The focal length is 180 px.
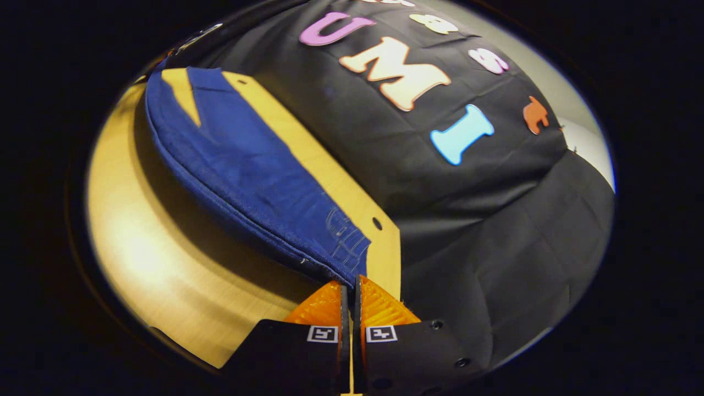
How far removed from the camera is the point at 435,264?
0.762 meters

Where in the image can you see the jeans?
[242, 170]

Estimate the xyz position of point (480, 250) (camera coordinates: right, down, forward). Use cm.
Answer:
(58.7, 24.9, 61.6)

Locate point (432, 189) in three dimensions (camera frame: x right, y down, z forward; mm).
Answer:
(326, -60, 660)

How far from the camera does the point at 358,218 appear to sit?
509 millimetres

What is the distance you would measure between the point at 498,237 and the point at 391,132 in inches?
27.68

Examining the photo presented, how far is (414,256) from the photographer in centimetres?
85.7

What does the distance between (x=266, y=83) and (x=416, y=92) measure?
0.605 metres

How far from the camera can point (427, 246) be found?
0.816m

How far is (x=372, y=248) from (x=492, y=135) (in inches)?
27.33

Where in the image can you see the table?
(165, 286)

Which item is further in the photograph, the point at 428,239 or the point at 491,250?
the point at 428,239

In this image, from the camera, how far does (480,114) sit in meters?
0.464

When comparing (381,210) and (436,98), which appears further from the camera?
(381,210)

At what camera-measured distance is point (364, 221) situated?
52.6 cm

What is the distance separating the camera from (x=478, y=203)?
66.8 cm

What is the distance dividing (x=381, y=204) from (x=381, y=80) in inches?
22.32

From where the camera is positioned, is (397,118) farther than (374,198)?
No

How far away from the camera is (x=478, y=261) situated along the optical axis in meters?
0.589
